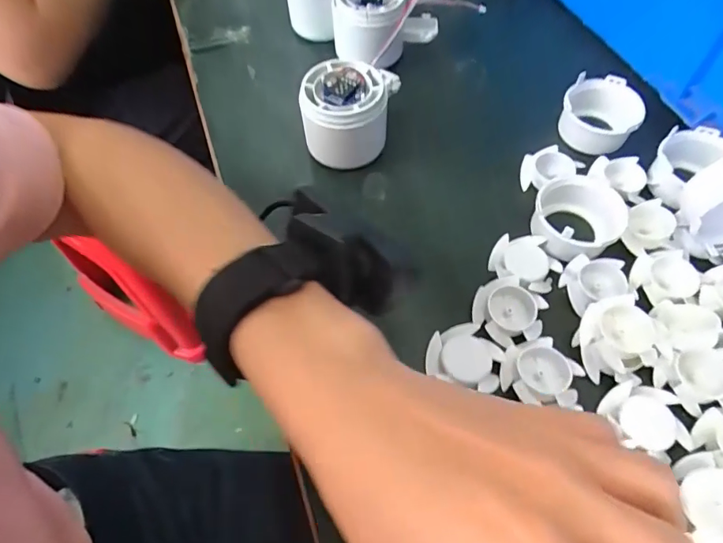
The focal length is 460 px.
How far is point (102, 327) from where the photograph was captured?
104.6 centimetres

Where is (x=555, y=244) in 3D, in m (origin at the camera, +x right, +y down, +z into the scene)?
(0.122, -0.017, 0.292)

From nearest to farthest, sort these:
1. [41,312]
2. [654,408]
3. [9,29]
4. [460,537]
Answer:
[460,537] → [654,408] → [9,29] → [41,312]

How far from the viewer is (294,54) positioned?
46.8cm

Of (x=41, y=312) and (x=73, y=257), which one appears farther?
(x=41, y=312)

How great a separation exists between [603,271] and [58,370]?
3.610 ft

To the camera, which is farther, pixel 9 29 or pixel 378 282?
pixel 9 29

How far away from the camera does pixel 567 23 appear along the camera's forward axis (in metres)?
0.435

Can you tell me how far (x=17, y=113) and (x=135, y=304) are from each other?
2.403ft

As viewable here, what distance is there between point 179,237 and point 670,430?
25.7 cm

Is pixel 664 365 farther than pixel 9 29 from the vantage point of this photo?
No

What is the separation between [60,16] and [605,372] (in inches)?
21.02

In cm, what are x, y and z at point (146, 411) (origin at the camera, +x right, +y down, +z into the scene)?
(-46.1, 30.0, 99.1)

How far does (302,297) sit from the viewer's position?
182mm

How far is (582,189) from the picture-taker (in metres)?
0.305

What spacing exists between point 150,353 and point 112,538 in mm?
736

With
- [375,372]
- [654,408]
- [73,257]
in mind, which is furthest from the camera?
[73,257]

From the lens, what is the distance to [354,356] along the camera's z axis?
0.166 meters

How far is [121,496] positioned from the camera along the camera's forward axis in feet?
1.232

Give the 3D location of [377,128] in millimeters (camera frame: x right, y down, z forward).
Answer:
(11, -94, 302)

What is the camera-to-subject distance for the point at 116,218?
22.1 centimetres

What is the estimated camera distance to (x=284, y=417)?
16.0 cm

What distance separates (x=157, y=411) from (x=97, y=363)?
184 millimetres
